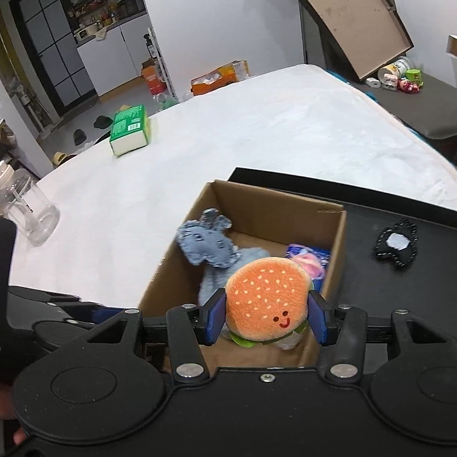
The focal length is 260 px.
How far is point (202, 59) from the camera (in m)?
1.285
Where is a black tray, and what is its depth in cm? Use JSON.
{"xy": [454, 281], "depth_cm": 27.7}
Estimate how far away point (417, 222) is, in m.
0.334
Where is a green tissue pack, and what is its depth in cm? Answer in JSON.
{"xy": [130, 128], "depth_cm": 54.2}
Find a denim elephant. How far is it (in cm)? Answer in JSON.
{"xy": [206, 246], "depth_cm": 24.4}
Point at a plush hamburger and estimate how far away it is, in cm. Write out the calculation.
Position in the image: (268, 299)
Edges: (267, 257), (269, 341)
Size in the image = √((269 - 267)² + (341 - 257)²) = 84 px
Actual size ≈ 4.4 cm
Distance from the camera = focal length · actual size / size in the image = 260 · 4.4 / 84 = 13.6 cm
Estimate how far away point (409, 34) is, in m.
0.679
